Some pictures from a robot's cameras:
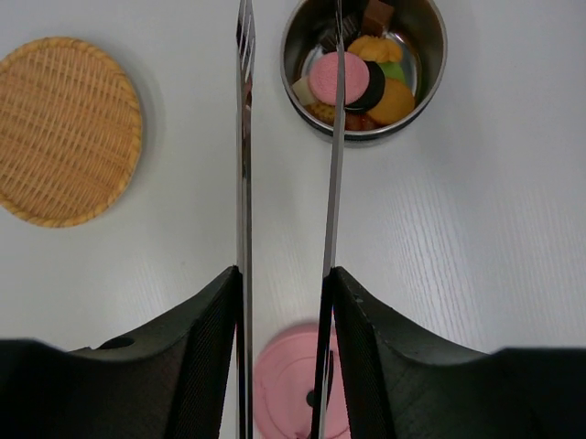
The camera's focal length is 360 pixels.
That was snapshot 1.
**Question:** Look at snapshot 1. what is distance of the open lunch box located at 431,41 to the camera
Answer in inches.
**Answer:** The depth is 10.3 inches.

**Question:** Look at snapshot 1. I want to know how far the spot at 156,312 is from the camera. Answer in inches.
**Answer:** Estimated at 13.6 inches.

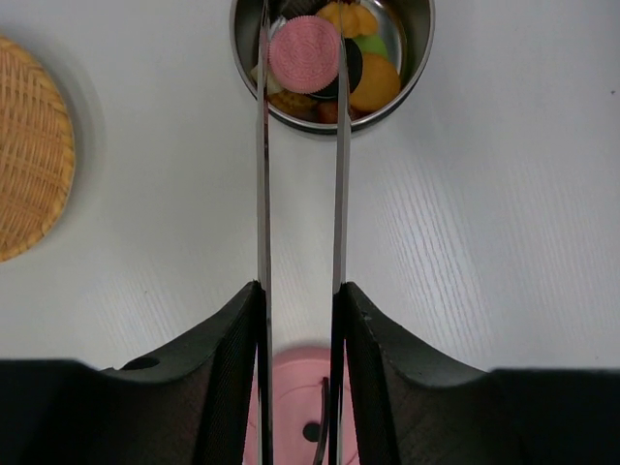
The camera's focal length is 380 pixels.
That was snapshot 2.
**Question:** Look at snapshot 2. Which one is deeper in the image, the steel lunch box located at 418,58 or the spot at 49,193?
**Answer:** The spot at 49,193 is more distant.

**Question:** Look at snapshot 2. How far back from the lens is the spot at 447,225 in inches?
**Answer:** Depth: 11.1 inches.

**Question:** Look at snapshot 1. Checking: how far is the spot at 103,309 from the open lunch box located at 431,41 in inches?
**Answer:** Approximately 14.8 inches.

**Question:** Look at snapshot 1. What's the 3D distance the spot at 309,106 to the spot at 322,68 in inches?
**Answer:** Looks like 1.2 inches.

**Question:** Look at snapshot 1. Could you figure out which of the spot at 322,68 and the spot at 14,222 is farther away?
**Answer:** The spot at 14,222 is further.

